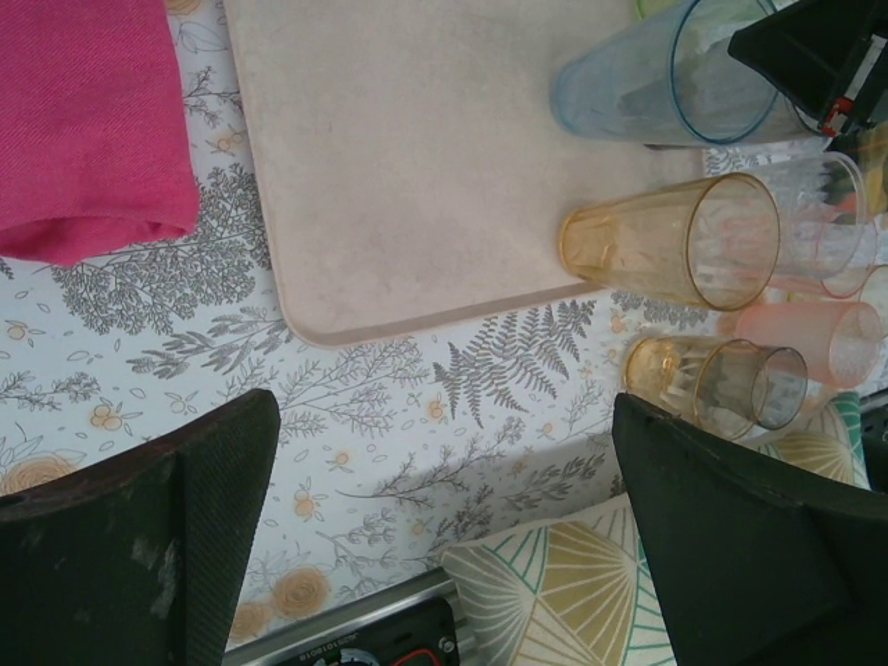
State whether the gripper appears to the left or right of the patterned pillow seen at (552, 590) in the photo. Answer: left
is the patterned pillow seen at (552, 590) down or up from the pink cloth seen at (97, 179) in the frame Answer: down
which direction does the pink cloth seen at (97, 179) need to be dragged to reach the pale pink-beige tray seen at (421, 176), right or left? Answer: right
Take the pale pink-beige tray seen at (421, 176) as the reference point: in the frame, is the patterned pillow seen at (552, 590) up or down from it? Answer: down
